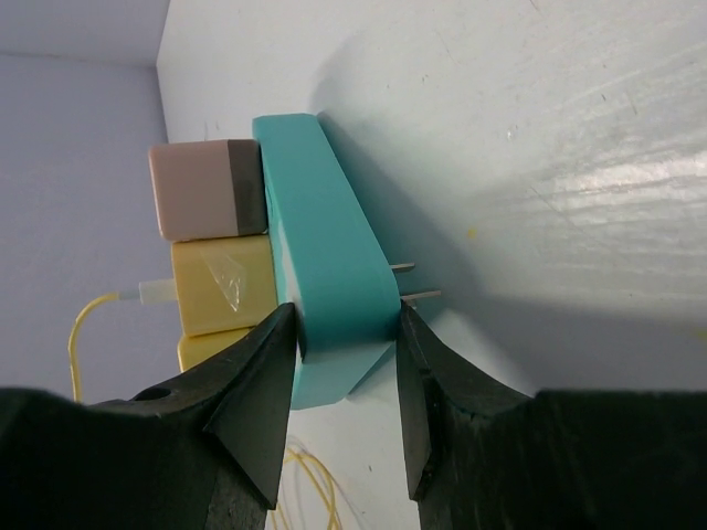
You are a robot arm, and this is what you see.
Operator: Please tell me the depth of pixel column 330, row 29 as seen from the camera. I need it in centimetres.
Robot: Maybe 18.8 centimetres.
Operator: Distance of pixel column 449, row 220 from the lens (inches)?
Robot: Looks like 5.6 inches.
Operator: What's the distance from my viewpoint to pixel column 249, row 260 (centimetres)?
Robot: Pixel column 249, row 260 sits about 18.6 centimetres away.
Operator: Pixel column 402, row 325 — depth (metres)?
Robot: It's about 0.123 metres away.
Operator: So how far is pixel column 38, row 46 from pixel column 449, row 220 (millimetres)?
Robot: Roughly 647 millimetres in a straight line.
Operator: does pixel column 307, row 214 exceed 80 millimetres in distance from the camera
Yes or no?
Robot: yes
